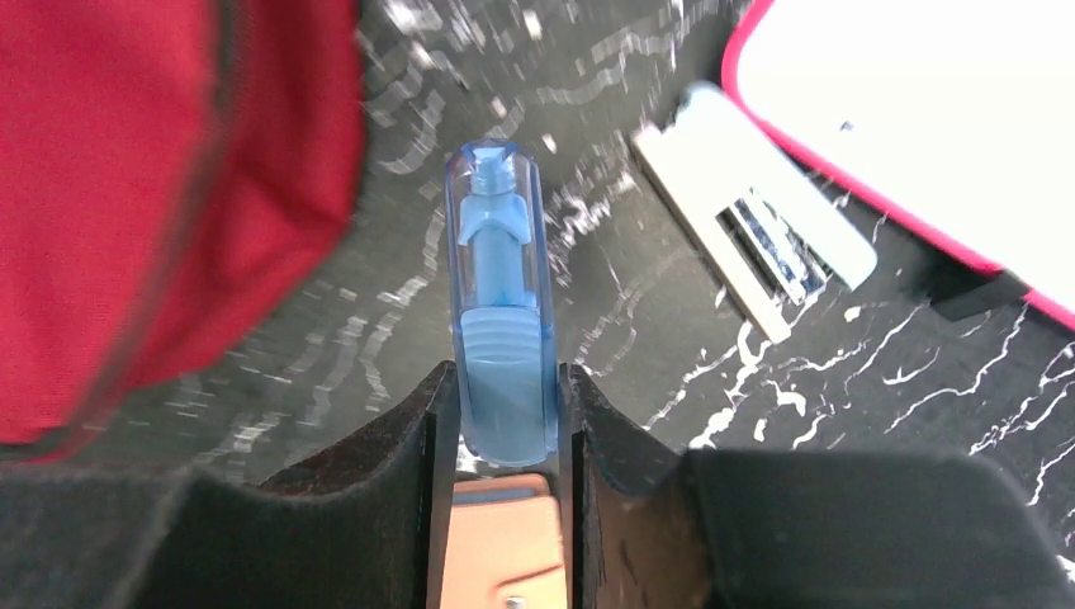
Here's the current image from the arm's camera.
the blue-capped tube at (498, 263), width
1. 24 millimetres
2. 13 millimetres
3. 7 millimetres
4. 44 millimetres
1

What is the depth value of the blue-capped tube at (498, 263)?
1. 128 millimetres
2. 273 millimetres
1

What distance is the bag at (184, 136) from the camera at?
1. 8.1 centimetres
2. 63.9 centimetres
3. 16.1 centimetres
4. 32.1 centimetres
3

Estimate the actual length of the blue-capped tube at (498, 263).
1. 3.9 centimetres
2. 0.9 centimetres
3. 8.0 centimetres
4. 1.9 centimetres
3

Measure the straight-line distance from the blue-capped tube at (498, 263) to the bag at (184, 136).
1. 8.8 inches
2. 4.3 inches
2

